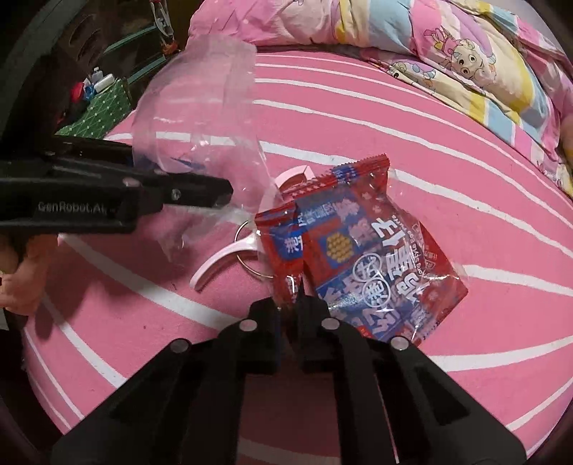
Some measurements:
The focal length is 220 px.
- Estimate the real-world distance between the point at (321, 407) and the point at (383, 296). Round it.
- 7 centimeters
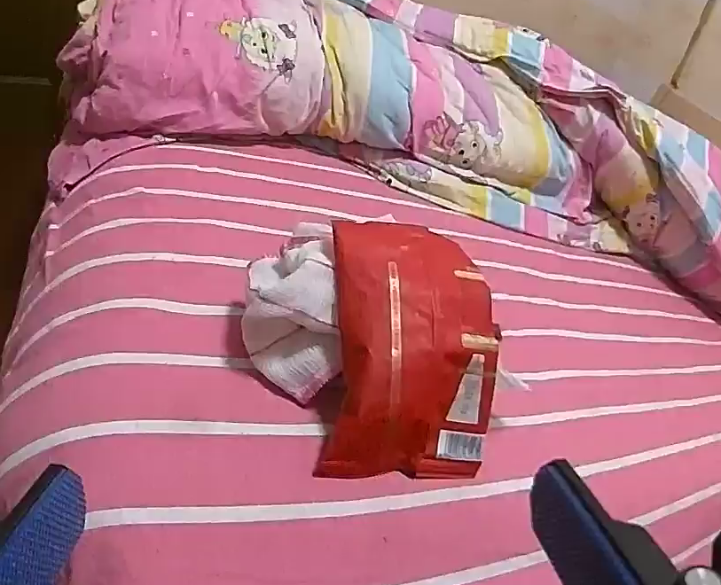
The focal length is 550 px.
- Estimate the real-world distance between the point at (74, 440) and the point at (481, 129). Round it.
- 74 centimeters
